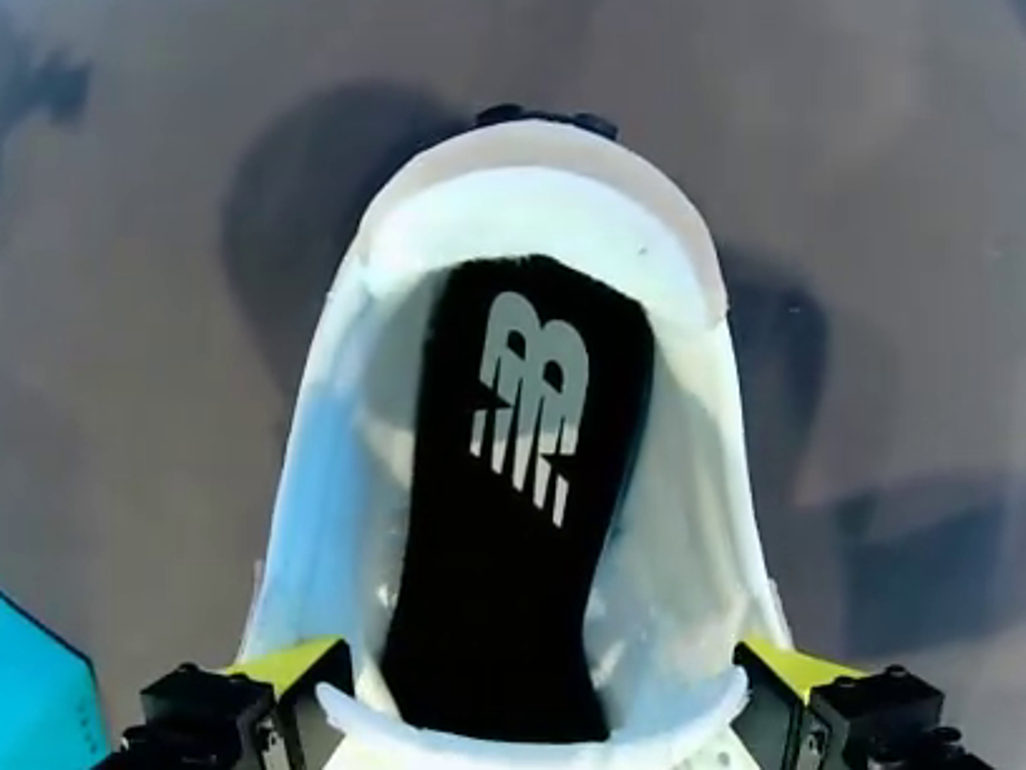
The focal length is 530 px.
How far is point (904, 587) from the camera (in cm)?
21.0
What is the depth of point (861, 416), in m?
0.19
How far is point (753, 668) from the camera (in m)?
0.09
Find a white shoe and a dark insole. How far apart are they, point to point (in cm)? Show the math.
White shoe: at (516, 514), depth ~ 14.2 cm
Dark insole: at (539, 356), depth ~ 13.3 cm
Difference across the image ~ 4.2 cm
Depth difference = 14.2 - 13.3 = 0.9 cm
Distance = sqrt(difference across the image**2 + depth difference**2) = sqrt(4.2**2 + 0.9**2) = 4.3 cm
